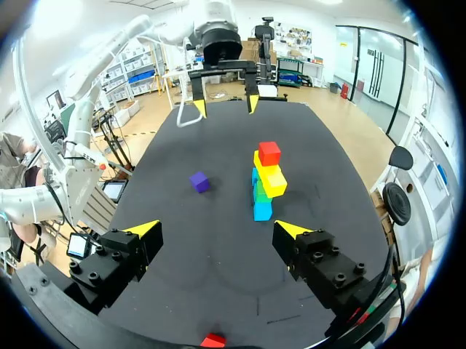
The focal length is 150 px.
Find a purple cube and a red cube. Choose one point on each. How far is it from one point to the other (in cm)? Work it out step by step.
Purple cube: pixel (199, 181), depth ≈ 32.9 cm
Red cube: pixel (269, 150), depth ≈ 24.7 cm
Gap across the image ≈ 14.0 cm
Depth gap = 32.9 − 24.7 = 8.2 cm
Straight-line distance = √(gap across the image² + depth gap²) = √(14.0² + 8.2²) = 16.2 cm
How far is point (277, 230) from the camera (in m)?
0.095
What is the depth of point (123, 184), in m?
0.909
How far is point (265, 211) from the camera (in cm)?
26.6
